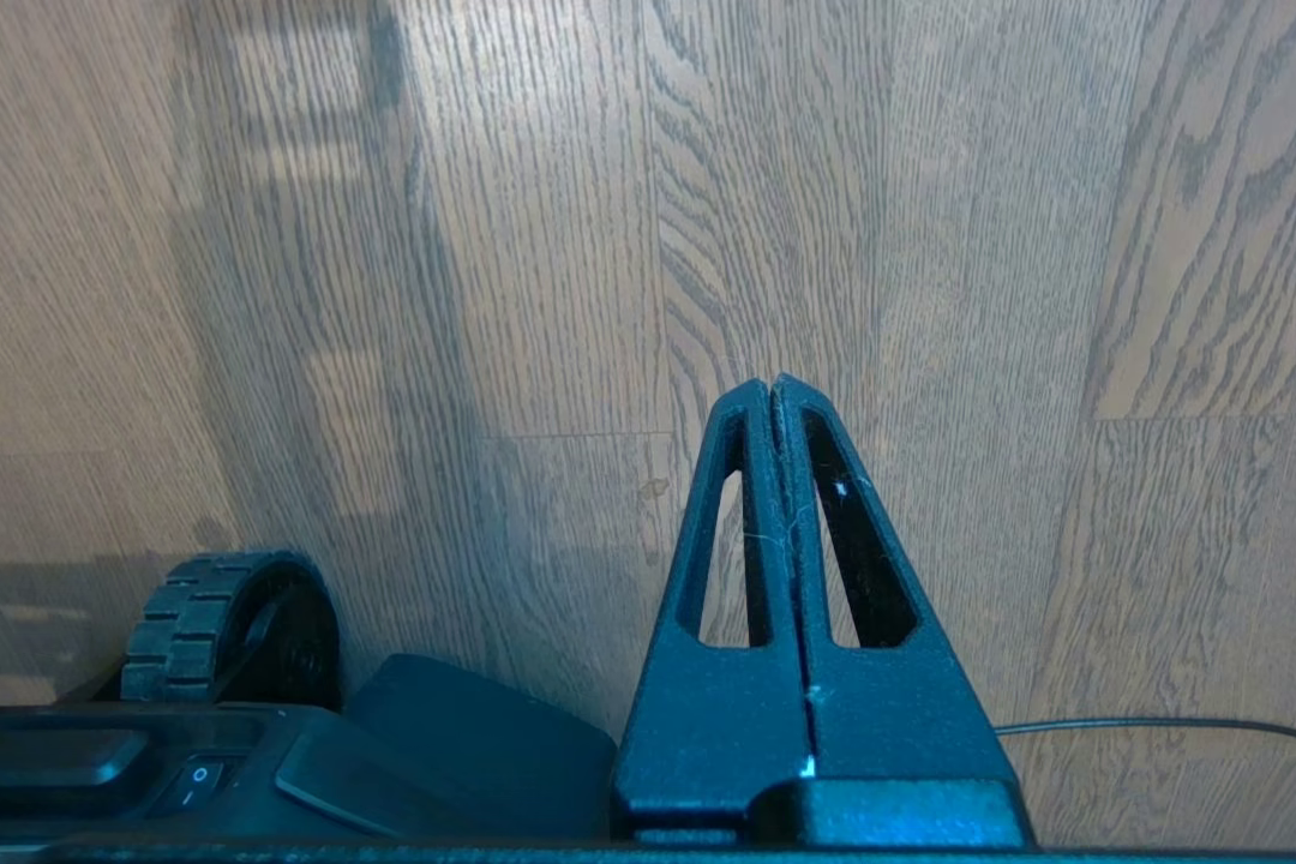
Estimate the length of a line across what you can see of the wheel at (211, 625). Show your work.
Actual span ≈ 12.0 cm
Endpoints: (138, 624), (338, 629)
Apparent span = √((338 − 138)² + (629 − 624)²) = 200 px
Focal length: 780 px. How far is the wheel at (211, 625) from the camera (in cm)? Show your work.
Distance = focal length × actual span / apparent span = 780 × 12.0 / 200 = 46.8 cm
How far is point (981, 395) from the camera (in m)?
0.466
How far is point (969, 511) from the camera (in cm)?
49.8
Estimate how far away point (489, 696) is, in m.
0.531
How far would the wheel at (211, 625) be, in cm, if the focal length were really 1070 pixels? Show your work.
Distance = focal length × actual span / apparent span = 1070 × 12.0 / 200 = 64.2 cm
